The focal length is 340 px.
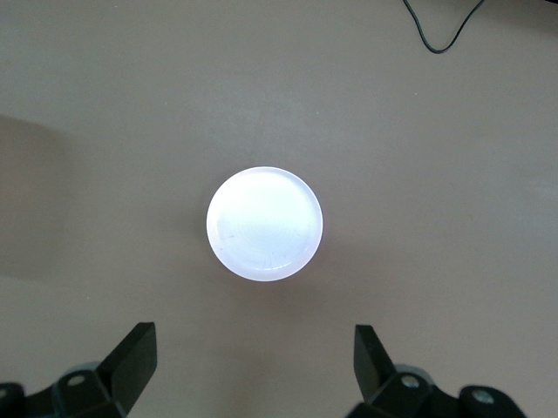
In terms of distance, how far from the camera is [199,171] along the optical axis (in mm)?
547

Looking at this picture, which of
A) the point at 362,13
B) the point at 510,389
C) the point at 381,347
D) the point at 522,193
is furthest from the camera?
the point at 510,389

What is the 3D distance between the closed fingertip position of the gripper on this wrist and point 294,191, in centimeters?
39.5

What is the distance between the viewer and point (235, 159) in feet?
1.79

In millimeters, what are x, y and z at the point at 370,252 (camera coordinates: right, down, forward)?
(149, 72, 566)

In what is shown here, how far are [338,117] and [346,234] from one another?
19.1 centimetres

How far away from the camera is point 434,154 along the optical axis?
1.798 ft

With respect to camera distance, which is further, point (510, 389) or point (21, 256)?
point (510, 389)

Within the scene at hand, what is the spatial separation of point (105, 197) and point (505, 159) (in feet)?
2.17

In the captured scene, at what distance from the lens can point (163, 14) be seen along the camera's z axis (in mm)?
517

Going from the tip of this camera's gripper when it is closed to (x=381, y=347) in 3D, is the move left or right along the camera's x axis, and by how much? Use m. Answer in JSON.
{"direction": "right", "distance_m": 0.049}

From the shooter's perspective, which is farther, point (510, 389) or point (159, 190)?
point (510, 389)

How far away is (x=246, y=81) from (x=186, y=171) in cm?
17.3

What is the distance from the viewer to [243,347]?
22.96 inches

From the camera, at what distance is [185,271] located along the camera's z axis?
22.29 inches

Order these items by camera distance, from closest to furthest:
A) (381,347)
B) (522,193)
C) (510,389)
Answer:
1. (381,347)
2. (522,193)
3. (510,389)

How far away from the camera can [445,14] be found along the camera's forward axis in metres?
0.52

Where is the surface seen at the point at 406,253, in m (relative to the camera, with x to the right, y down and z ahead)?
(0.211, 0.073, 0.567)

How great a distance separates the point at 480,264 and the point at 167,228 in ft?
1.74

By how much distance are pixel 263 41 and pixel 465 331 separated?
0.59 meters

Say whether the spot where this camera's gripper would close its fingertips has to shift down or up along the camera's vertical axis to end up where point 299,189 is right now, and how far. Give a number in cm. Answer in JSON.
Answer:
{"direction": "up", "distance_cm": 9.4}

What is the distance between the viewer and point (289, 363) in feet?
1.93

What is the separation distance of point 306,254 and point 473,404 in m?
0.46

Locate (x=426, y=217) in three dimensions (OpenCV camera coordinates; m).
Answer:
(0.242, 0.011, 0.560)

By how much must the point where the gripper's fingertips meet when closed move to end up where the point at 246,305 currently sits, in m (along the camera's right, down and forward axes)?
(-0.049, 0.102, 0.411)

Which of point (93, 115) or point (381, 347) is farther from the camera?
point (93, 115)

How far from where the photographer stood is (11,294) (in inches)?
22.32
